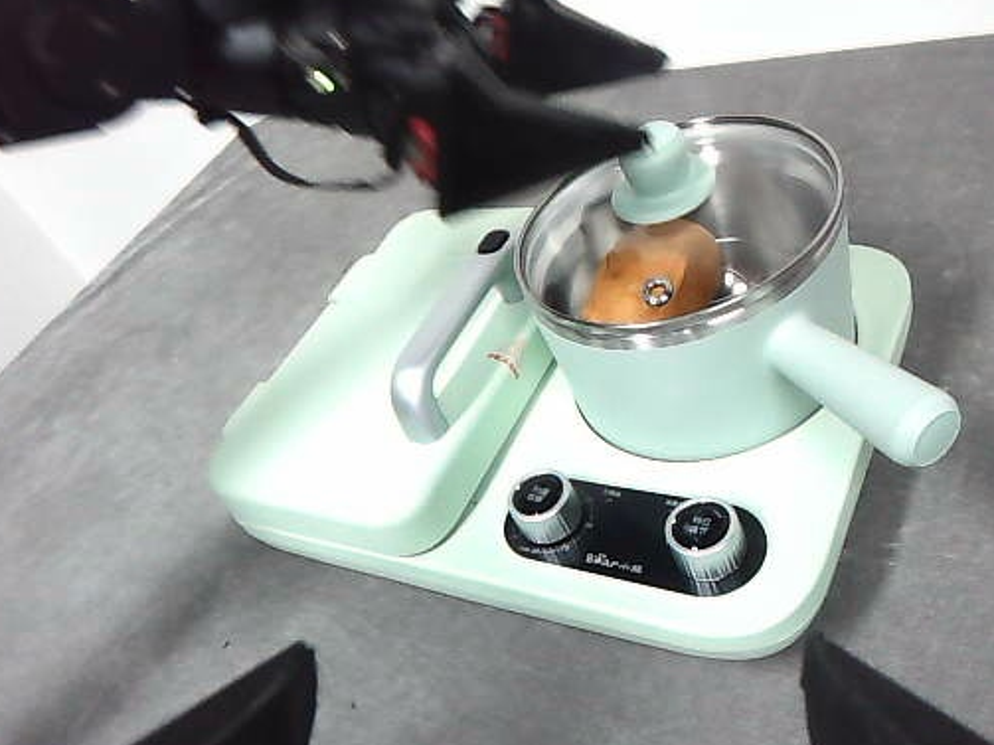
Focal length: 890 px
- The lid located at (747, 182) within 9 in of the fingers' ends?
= No.
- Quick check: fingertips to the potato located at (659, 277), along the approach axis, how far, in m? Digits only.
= 0.309
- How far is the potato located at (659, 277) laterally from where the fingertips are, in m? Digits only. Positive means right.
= 0.047
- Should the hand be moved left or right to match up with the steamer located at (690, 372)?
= right
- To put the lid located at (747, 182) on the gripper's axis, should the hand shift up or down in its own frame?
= up
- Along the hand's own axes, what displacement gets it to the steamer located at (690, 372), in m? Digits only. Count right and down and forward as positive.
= (0.058, 0.035, 0.273)
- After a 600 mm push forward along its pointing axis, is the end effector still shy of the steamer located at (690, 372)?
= No.
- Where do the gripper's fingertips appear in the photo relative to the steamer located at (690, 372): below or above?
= Below.
